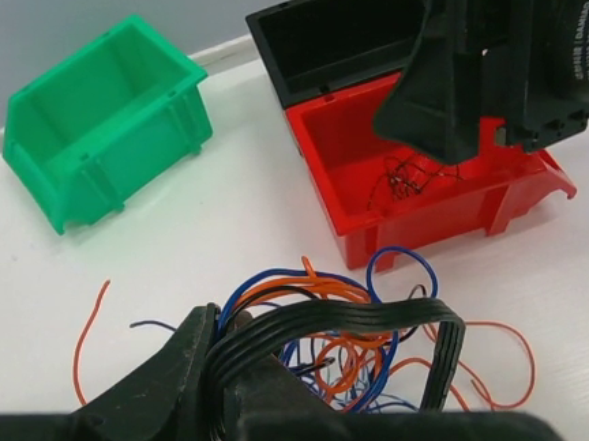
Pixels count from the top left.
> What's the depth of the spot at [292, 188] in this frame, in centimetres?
46.9cm
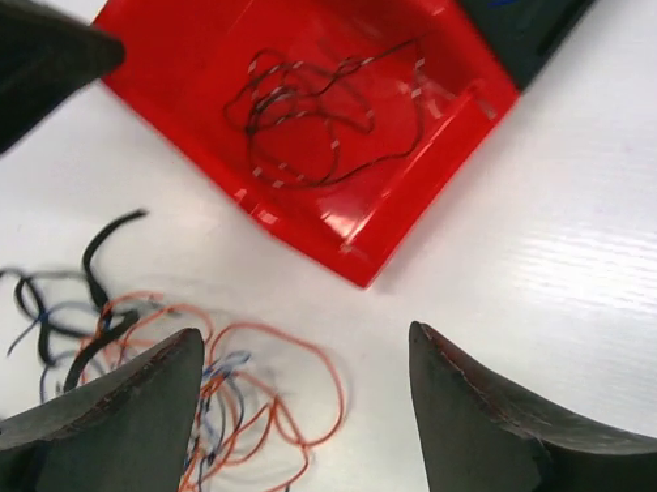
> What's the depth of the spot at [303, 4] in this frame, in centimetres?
30.3cm
